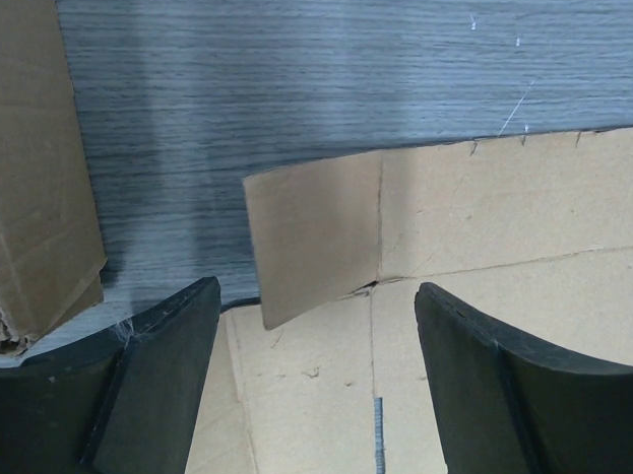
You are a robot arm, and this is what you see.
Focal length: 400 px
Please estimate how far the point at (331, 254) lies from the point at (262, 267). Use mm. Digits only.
29
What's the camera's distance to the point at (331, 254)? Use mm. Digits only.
163
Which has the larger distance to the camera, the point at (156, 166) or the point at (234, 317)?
point at (234, 317)
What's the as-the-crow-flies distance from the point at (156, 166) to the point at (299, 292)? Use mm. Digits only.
73
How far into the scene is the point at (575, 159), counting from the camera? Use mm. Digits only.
176
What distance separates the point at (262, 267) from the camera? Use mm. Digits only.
154
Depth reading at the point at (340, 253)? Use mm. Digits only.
164
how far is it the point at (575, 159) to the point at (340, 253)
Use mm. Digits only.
115
